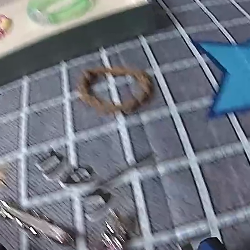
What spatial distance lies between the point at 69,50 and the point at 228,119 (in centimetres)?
15.1

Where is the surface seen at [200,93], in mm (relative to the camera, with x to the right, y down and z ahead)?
(57, -24, 205)

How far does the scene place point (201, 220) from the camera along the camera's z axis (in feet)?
0.49

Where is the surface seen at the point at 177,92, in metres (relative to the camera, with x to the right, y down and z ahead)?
(0.040, -0.025, 0.210)

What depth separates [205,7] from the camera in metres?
0.27

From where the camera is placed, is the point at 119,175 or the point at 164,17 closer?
the point at 119,175

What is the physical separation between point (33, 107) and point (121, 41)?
0.10 metres

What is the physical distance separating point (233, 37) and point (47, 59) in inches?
6.89

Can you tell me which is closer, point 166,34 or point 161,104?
point 161,104

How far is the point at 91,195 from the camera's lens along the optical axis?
0.564 ft

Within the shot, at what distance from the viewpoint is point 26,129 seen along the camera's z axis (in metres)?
0.22

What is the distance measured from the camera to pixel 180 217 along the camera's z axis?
0.503 ft

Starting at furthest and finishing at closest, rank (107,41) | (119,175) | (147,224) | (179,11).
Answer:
1. (179,11)
2. (107,41)
3. (119,175)
4. (147,224)

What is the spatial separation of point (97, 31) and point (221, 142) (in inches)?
5.60

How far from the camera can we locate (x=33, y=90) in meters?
0.24

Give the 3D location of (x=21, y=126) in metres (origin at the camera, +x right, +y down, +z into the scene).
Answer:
(-0.085, 0.001, 0.219)

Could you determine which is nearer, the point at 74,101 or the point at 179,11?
the point at 74,101

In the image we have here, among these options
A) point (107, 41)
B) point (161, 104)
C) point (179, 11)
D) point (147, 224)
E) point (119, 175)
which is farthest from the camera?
point (179, 11)

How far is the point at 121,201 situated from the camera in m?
0.17

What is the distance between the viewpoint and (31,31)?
30.4cm

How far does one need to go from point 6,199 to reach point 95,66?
0.443 feet

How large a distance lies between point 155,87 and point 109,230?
0.11m

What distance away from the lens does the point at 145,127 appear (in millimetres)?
195
